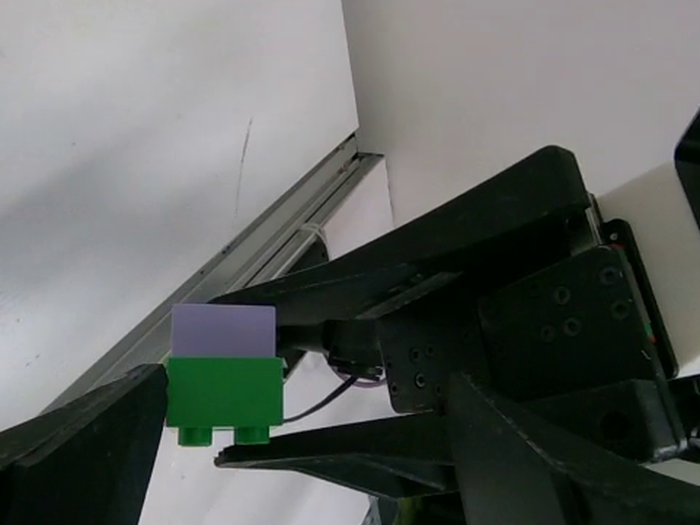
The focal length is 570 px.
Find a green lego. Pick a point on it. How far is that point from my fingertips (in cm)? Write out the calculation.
Where the fingertips would meet: pixel (302, 380), depth ≈ 14.9 cm
Green lego: pixel (214, 391), depth ≈ 15.7 cm
Forward = object depth − fingertip depth = 15.7 − 14.9 = 0.8 cm
Right of the fingertips ≈ -2.4 cm
Down from the fingertips ≈ 0.4 cm
Distance = √(forward² + right² + down²) = √(0.8² + (-2.4)² + 0.4²) = 2.6 cm
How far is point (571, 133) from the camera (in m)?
0.642
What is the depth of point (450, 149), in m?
0.722
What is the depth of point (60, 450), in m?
0.091
